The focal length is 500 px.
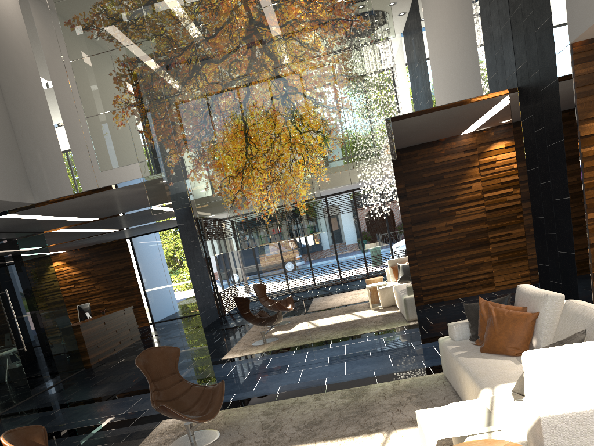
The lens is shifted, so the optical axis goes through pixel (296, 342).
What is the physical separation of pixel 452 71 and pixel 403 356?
132 inches

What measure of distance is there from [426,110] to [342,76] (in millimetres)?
1436

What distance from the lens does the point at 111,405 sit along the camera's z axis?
678 cm

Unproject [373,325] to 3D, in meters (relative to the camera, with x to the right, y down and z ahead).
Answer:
(0.99, -0.23, 6.51)

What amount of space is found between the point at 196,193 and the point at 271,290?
163 centimetres

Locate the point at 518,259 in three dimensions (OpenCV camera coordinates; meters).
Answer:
(3.97, -1.49, 8.95)

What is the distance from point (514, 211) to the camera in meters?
8.77

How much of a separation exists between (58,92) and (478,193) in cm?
669

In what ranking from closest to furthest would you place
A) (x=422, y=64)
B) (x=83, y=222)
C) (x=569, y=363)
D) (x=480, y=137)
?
1. (x=569, y=363)
2. (x=422, y=64)
3. (x=480, y=137)
4. (x=83, y=222)

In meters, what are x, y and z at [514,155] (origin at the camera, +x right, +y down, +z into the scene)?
(3.74, -3.22, 8.59)

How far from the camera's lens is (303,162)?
17.3ft

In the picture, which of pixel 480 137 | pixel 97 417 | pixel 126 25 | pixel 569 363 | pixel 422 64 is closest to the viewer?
pixel 569 363

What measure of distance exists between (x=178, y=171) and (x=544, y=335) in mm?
3988

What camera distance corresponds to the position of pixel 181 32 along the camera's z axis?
5114mm

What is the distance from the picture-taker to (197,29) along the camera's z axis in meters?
5.09

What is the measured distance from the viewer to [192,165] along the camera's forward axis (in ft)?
17.7

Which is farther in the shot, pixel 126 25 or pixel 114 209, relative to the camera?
pixel 114 209

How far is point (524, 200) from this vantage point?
6.20 m

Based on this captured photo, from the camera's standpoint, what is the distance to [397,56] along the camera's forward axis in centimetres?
580

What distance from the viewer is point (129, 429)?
555cm

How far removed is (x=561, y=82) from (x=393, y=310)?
2957 millimetres

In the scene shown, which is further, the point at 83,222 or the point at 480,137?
the point at 83,222
